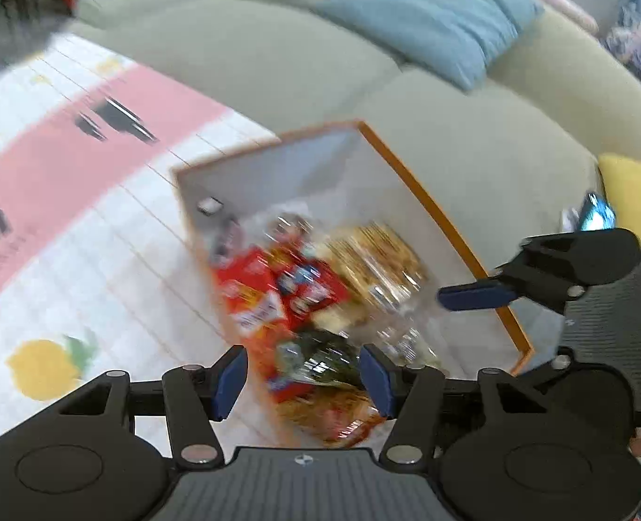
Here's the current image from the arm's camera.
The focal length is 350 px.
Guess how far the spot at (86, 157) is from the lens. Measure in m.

Measured from the camera, the spot at (86, 157) is 0.423 m away.

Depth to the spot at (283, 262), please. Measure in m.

The distance from the camera to the spot at (283, 262) is 0.318 m.

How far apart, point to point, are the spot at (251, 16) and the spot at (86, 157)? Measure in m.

The estimated distance from the spot at (86, 157) to the spot at (251, 16) is 0.561 m.

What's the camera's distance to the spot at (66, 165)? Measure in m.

The spot at (66, 165) is at a depth of 0.410 m.

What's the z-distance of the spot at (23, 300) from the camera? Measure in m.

The range from the camera to the spot at (23, 300) is 0.303 m.

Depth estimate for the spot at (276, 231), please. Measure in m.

The depth at the spot at (276, 231) is 0.370 m.

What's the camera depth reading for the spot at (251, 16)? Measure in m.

The spot at (251, 16) lies at roughly 0.702 m from the camera.

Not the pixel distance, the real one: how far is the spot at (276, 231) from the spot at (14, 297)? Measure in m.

The distance from the spot at (276, 231) to the spot at (14, 297) is 0.339 m.

